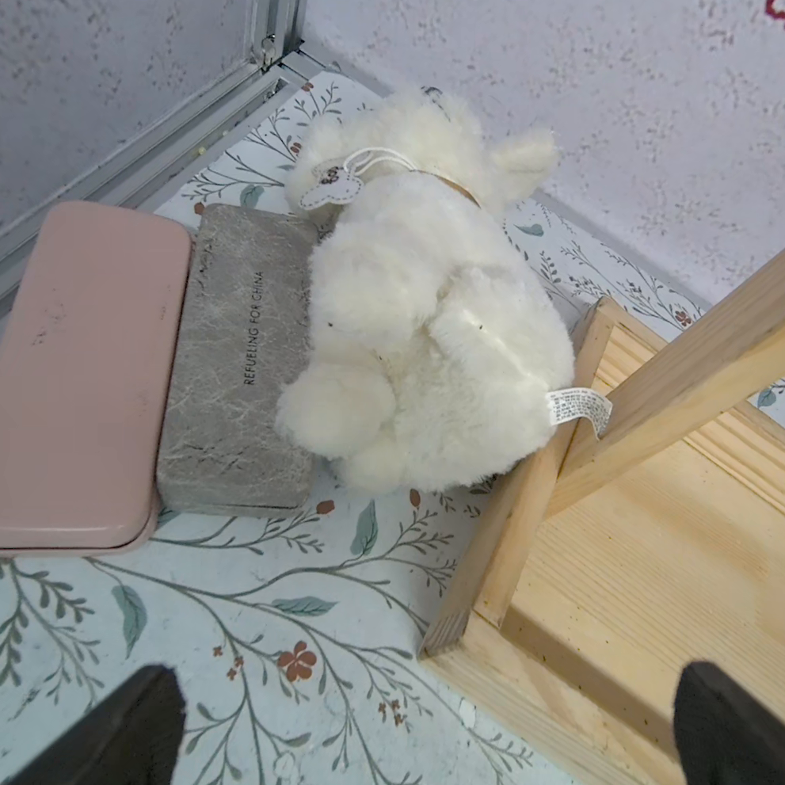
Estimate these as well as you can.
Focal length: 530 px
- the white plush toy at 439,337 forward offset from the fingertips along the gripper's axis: 14 cm
